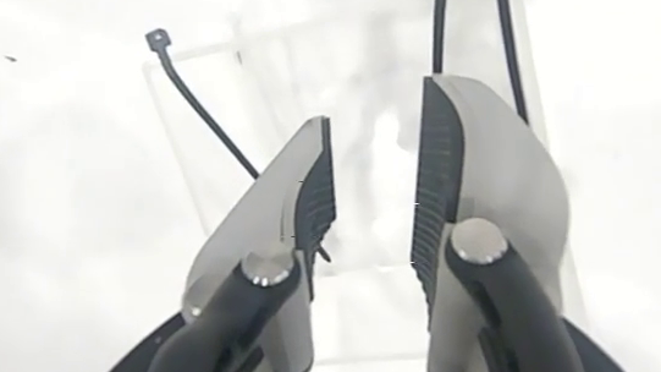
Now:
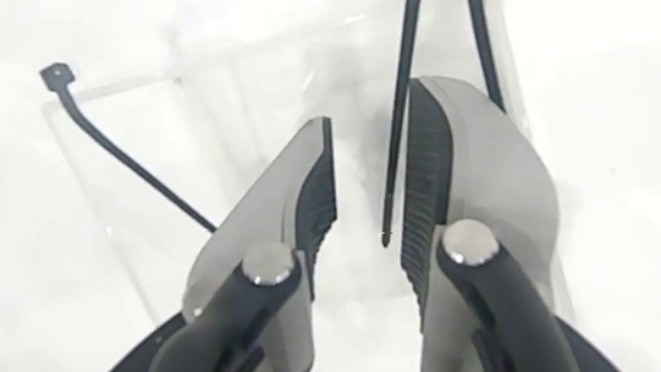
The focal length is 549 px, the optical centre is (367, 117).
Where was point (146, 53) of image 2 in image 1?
[212, 32]
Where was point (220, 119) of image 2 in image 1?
[272, 93]
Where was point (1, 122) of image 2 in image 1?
[79, 88]
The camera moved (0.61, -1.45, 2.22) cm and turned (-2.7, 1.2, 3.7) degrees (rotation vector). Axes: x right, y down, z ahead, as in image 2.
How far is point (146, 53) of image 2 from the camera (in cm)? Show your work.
Same point in image 1: (212, 32)
Lens distortion: small
Without the rotation = (212, 32) rotated by (2.7, -1.2, -3.7) degrees = (192, 15)
Parallax in x = 192 - 146 = 46 px
Pixels from centre = 192 - 367 = -175 px
Depth = (focal length × move right - pixels from centre × move ahead) / parallax = (549 × 0.61 - (-175) × 2.22) / 46 = (334.89 - (-388.5)) / 46 = 723.39 / 46 = 15.7 cm
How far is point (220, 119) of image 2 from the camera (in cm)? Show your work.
Same point in image 1: (272, 93)
Lens distortion: small
Without the rotation = (272, 93) rotated by (2.7, -1.2, -3.7) degrees = (258, 73)
Parallax in y = 73 - 119 = -46 px
Pixels from centre = 73 - 117 = -44 px
Depth = (focal length × move down - pixels from centre × move ahead) / parallax = (549 × (-1.45) - (-44) × 2.22) / (-46) = (-796.05 - (-97.68)) / (-46) = -698.37 / (-46) = 15.2 cm
